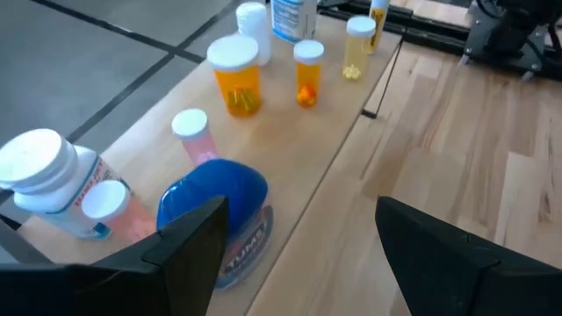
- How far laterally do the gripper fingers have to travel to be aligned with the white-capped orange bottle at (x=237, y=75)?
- left by 5.1 cm
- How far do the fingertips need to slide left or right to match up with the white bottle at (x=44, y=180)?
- left by 15.3 cm
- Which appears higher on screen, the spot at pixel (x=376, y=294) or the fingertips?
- the fingertips
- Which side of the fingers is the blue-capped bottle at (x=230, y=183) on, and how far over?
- left by 3.6 cm
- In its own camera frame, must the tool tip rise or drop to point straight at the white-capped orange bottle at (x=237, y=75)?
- up
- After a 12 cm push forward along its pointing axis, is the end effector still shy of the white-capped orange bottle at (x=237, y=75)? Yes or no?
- yes
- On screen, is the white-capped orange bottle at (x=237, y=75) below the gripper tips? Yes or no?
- no
